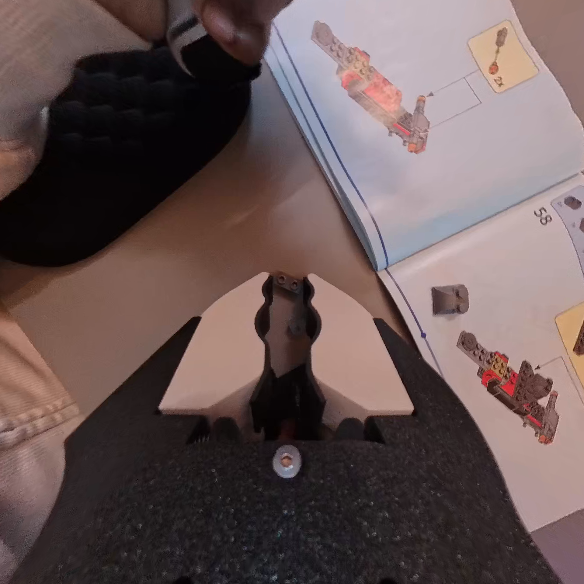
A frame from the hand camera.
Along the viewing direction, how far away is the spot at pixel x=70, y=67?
Maybe 3.5 in.
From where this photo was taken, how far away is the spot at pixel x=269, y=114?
About 5.6 in from the camera.
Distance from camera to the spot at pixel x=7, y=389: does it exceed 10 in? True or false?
false
